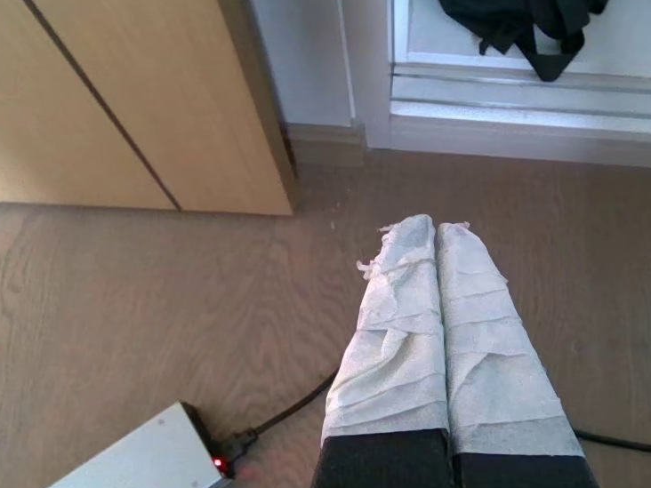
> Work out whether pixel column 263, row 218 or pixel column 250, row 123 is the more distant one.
pixel column 263, row 218
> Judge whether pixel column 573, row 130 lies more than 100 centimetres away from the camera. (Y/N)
N
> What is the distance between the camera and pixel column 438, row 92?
78.1 centimetres
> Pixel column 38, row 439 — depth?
71.2 centimetres
